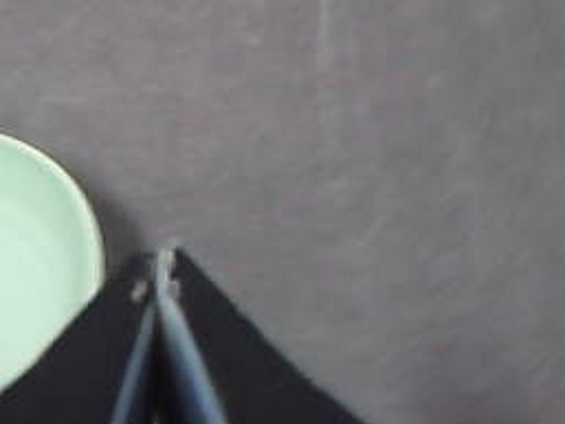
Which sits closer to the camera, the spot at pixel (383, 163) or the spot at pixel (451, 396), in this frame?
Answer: The spot at pixel (451, 396)
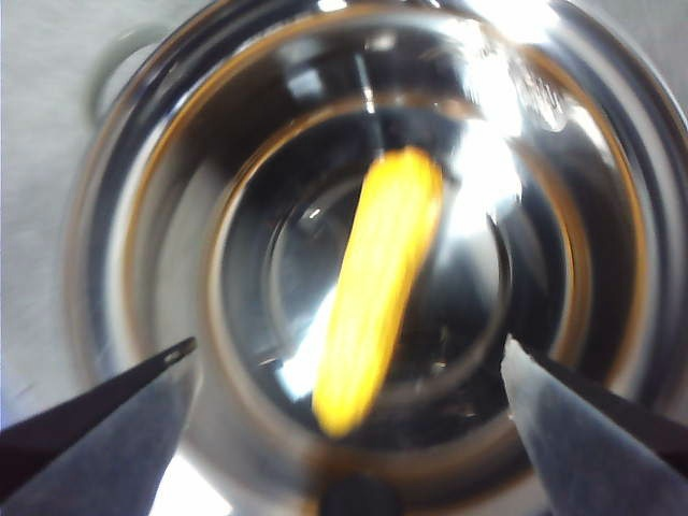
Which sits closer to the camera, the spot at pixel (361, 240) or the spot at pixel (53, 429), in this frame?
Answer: The spot at pixel (53, 429)
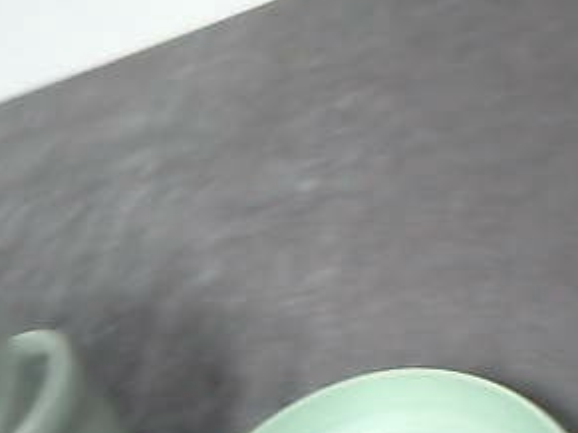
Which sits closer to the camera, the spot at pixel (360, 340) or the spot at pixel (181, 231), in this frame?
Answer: The spot at pixel (360, 340)
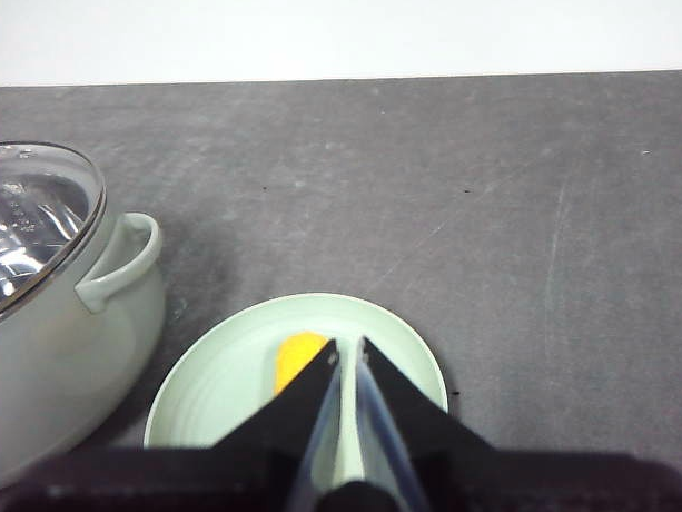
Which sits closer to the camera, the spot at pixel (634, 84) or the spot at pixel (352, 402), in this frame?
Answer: The spot at pixel (352, 402)
